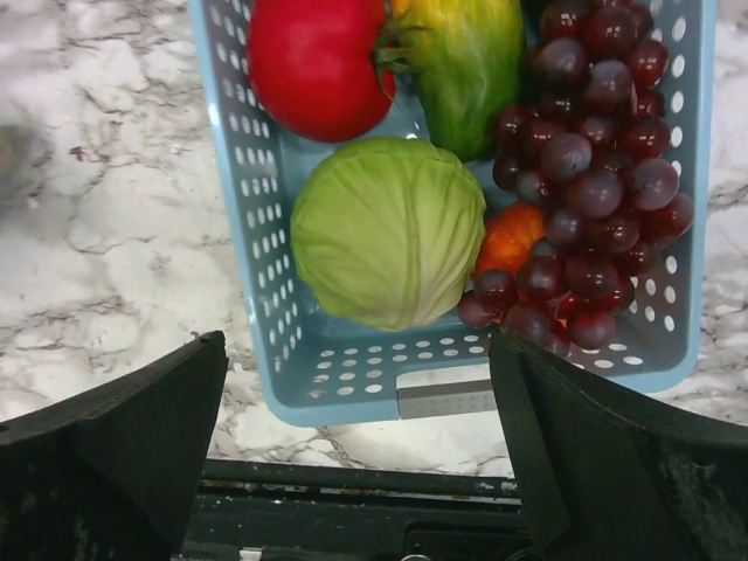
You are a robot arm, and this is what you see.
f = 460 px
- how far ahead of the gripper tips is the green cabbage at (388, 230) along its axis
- Roughly 0.065 metres ahead of the tips.
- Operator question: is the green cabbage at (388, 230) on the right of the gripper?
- Yep.
